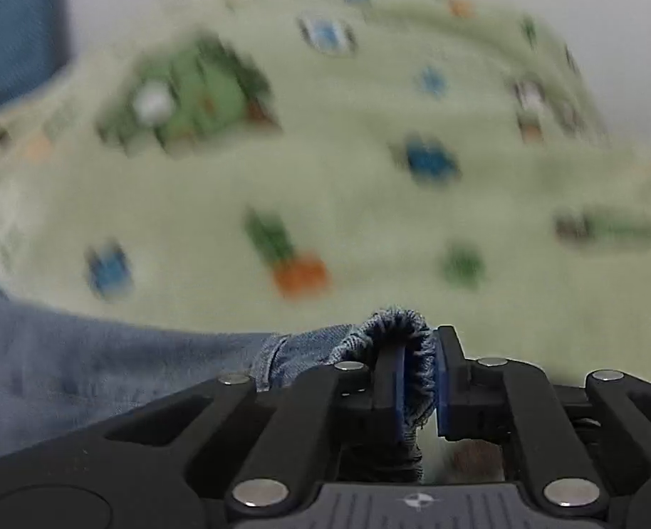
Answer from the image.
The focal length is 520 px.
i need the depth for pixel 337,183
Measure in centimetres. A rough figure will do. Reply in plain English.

Along the camera's viewing axis, pixel 337,183 is 41 cm out.

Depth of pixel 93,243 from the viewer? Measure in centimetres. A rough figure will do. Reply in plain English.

The estimated depth of pixel 93,243 from the camera is 43 cm.

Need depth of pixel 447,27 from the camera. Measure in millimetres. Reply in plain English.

Pixel 447,27 has a depth from the camera of 678 mm.

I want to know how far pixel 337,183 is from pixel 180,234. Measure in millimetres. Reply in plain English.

Pixel 337,183 and pixel 180,234 are 129 mm apart.

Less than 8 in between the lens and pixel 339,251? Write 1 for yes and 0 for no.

0

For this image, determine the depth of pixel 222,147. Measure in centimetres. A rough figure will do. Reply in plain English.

The depth of pixel 222,147 is 44 cm.

